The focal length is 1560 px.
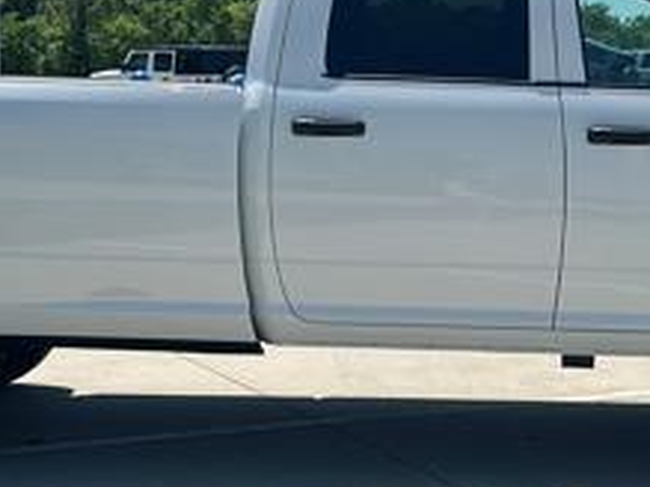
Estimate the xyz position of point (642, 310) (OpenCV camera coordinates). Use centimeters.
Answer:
(120, 25, 588)

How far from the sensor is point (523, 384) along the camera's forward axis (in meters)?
8.17

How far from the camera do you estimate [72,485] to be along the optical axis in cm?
616

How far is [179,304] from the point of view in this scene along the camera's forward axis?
6009 millimetres

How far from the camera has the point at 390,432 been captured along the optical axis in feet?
23.2

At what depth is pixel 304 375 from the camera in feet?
27.2

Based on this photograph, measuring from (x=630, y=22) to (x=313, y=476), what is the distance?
2196mm

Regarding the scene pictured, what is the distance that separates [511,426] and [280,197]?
199 centimetres

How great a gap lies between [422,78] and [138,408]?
2534 mm

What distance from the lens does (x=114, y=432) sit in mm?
7092

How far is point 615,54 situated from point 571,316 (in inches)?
40.0

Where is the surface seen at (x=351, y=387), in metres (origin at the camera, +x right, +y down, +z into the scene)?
(0.14, 0.74, 8.03)

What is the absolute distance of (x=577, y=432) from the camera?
7.13m

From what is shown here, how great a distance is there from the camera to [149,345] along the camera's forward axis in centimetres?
619

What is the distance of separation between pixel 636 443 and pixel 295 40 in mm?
2424

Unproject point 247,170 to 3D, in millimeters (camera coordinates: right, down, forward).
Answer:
(-289, -273, 5868)

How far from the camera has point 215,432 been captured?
23.2 feet
